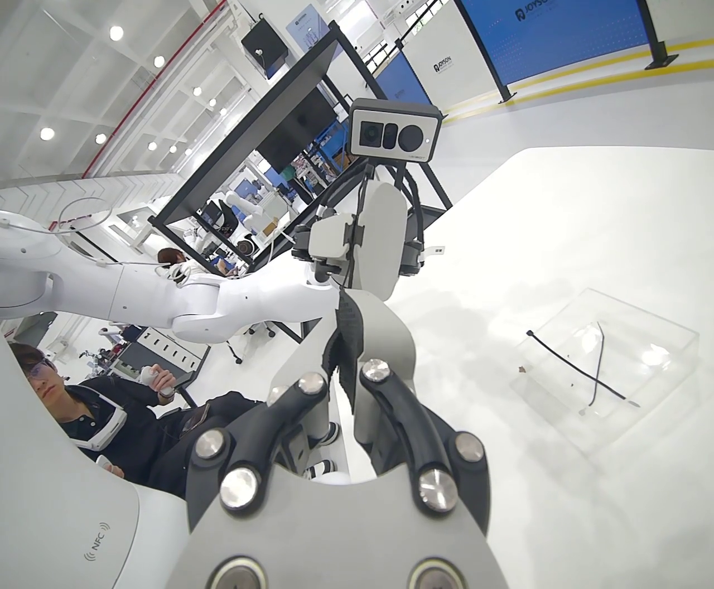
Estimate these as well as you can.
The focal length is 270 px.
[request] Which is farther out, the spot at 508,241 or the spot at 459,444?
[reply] The spot at 508,241.
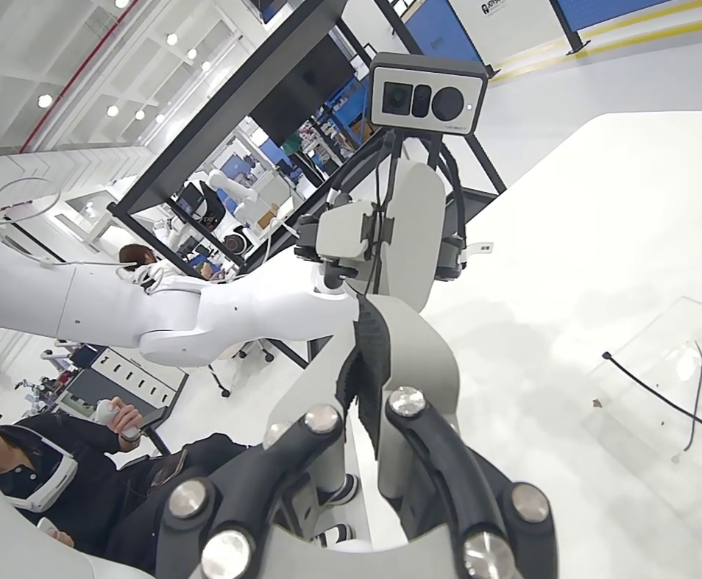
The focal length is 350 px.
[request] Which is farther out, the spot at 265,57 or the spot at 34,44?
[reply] The spot at 34,44.
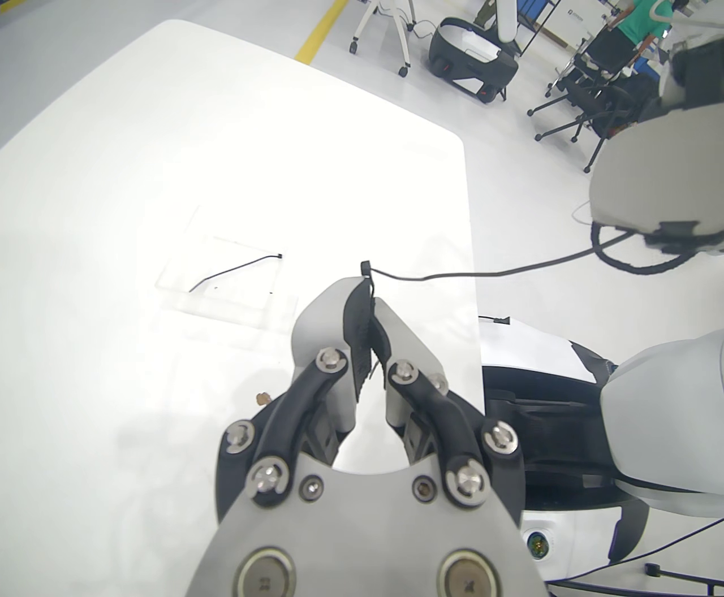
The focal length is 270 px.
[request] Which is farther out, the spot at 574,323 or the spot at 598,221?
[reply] The spot at 574,323.
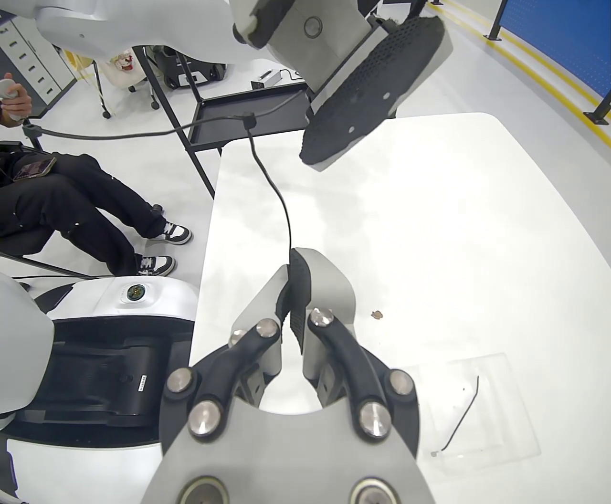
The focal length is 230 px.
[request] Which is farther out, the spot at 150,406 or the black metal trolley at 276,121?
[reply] The black metal trolley at 276,121.
